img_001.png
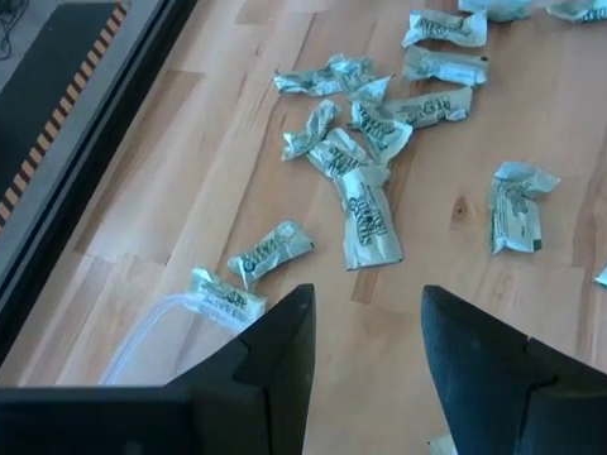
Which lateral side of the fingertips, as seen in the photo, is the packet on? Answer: right
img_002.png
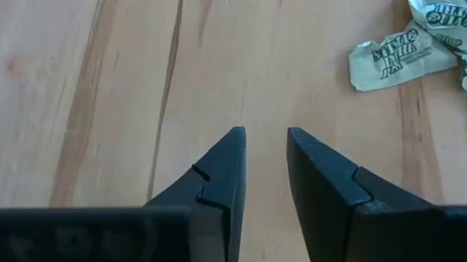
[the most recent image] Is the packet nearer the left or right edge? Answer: right
